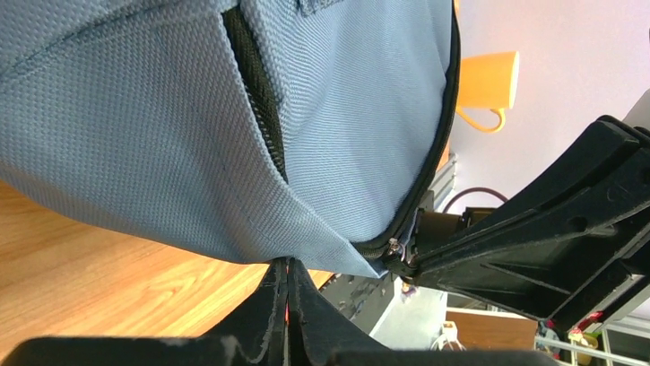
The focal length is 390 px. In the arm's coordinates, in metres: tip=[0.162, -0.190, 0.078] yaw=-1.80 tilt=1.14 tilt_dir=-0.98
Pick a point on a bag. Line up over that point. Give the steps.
Bag: pixel (223, 127)
Where the gripper would land: (159, 238)
Error right in the image: about -0.041 m (as if seen from straight overhead; perspective puts the point's pixel right of the landing spot)
Error up in the image: about 0.048 m
Image right, in the arm's axes = (cos(yaw), sin(yaw)) = (cos(-1.80), sin(-1.80)) = (-0.227, -0.974)
Image up, in the arm's axes = (-sin(yaw), cos(yaw)) = (0.974, -0.227)
Move = error right * image right + error up * image up = -0.041 * (-0.227, -0.974) + 0.048 * (0.974, -0.227) = (0.056, 0.029) m
New position = tip + move = (0.162, -0.190) + (0.056, 0.029) = (0.218, -0.161) m
Distance to move = sqrt(0.056^2 + 0.029^2) = 0.063 m
Already lined up (within 0.02 m)? 0.063 >= 0.02, so no
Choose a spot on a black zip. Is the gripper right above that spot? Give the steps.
Black zip: pixel (393, 232)
Where the gripper would land: (159, 238)
Error right in the image: about 0.086 m
Error up in the image: about 0.000 m
Image right, in the arm's axes = (cos(yaw), sin(yaw)) = (cos(-1.80), sin(-1.80)) = (-0.227, -0.974)
Image up, in the arm's axes = (-sin(yaw), cos(yaw)) = (0.974, -0.227)
Move = error right * image right + error up * image up = 0.086 * (-0.227, -0.974) + 0.000 * (0.974, -0.227) = (-0.020, -0.084) m
New position = tip + move = (0.162, -0.190) + (-0.020, -0.084) = (0.142, -0.274) m
Distance to move = sqrt((-0.020)^2 + (-0.084)^2) = 0.086 m
Lined up (within 0.02 m)? 0.086 >= 0.02, so no
